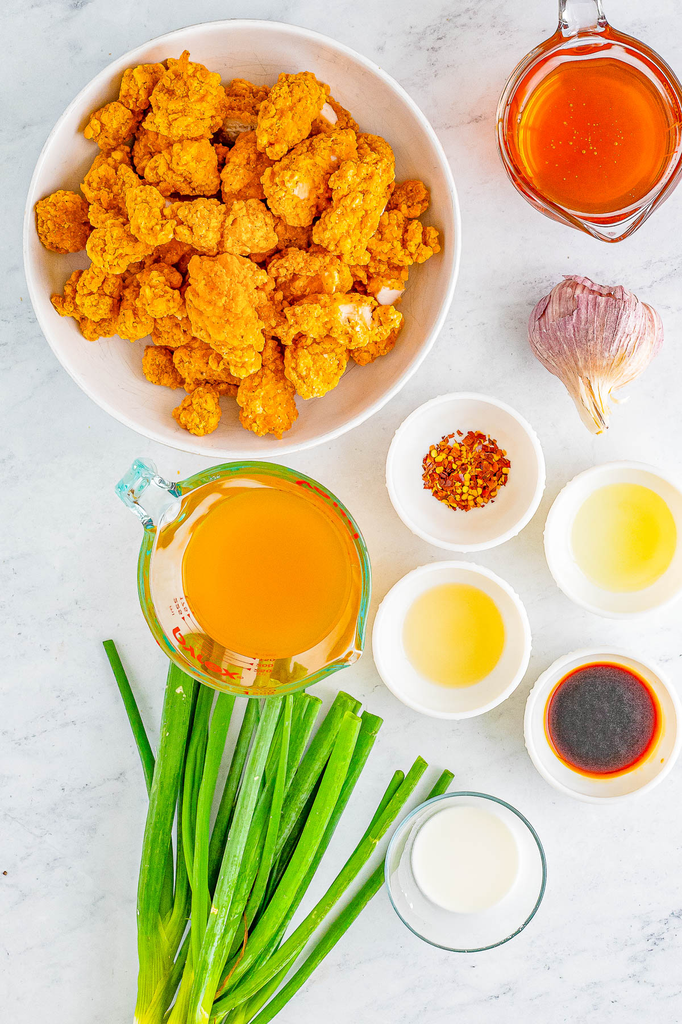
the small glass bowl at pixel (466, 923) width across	3.2 inches
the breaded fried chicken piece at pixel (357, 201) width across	0.9 inches
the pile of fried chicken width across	6.3 inches
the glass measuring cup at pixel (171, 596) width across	4.2 inches
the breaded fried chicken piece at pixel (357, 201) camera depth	17.6 inches
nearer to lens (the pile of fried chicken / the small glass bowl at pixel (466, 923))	the pile of fried chicken
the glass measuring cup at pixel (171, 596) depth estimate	19.3 inches
